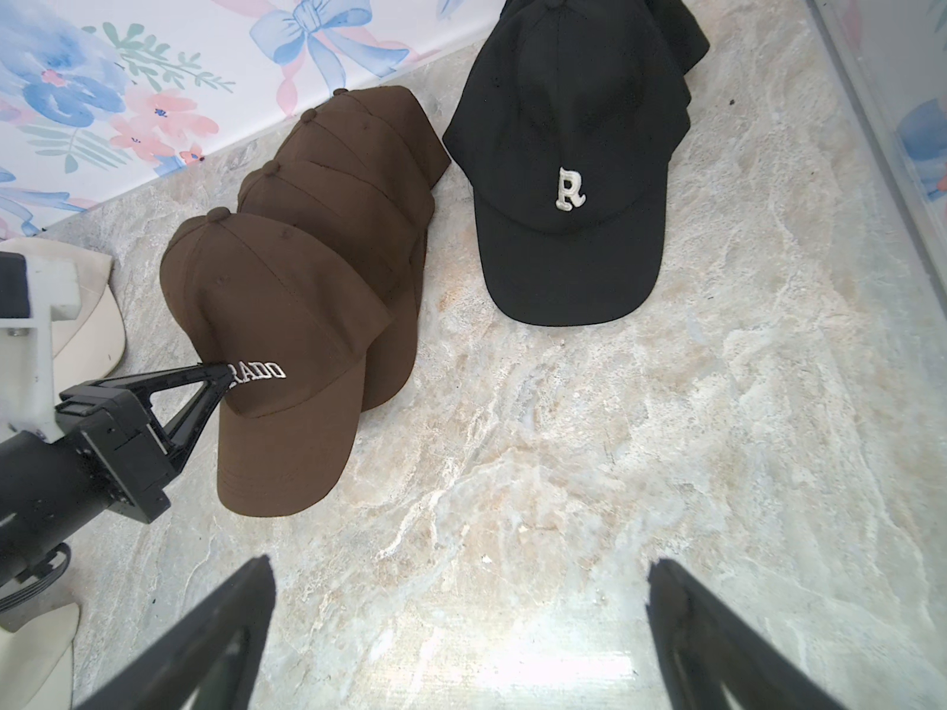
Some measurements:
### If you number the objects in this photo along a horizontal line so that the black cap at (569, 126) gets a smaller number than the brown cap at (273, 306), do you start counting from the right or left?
Right

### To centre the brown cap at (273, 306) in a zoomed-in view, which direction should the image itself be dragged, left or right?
Right

